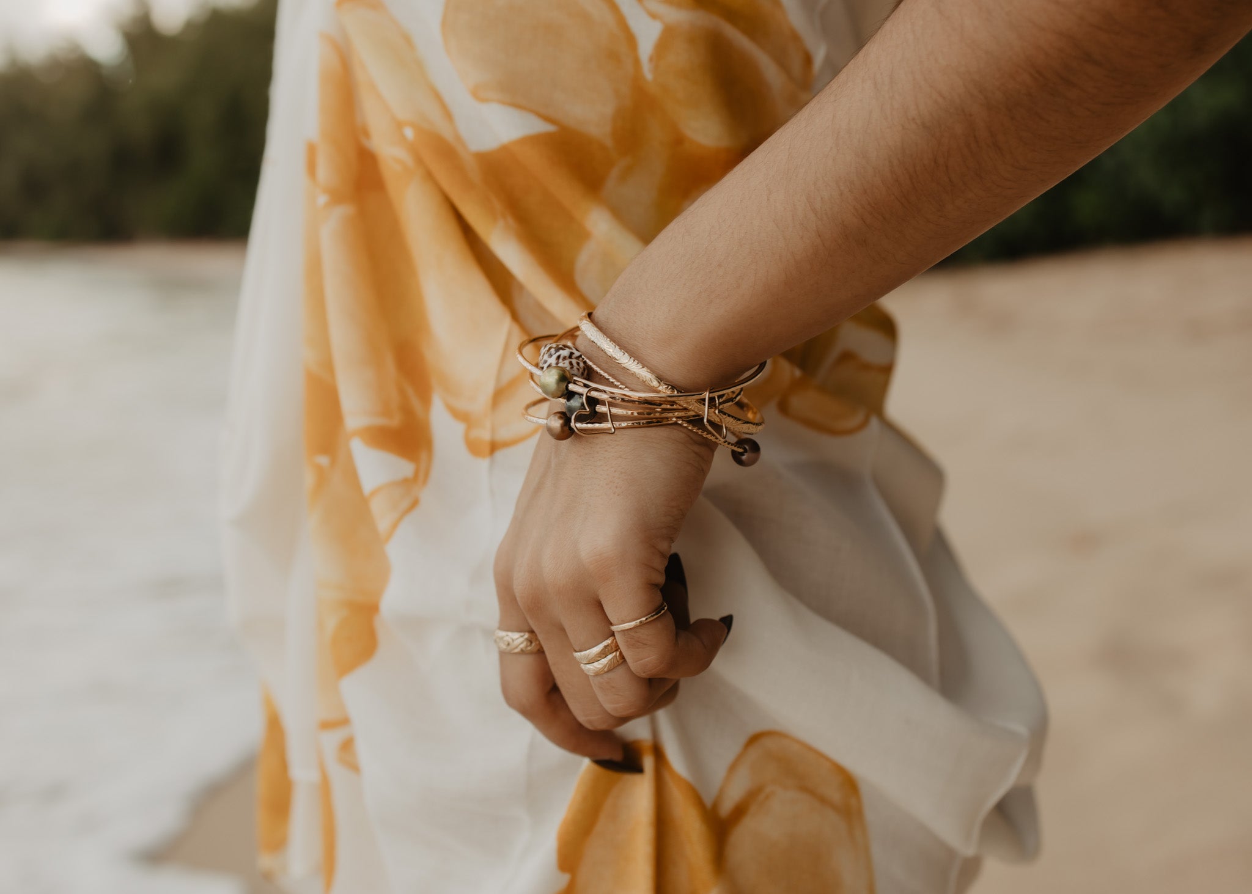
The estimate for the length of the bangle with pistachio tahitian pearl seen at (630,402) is 68 millimetres.
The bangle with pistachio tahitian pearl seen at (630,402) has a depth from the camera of 322 millimetres.
